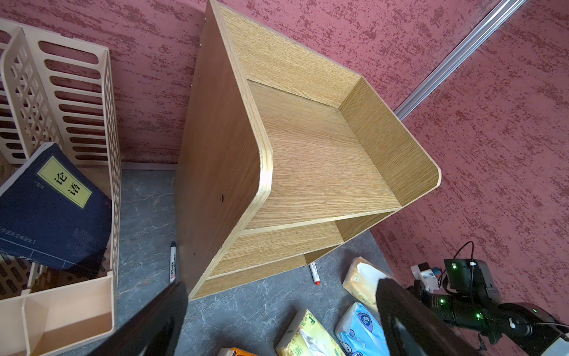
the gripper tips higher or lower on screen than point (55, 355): Higher.
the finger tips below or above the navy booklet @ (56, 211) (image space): Below.
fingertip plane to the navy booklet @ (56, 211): 18 cm.
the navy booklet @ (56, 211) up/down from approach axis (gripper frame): Down by 9 cm.
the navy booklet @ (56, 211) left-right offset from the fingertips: Left by 33 cm.
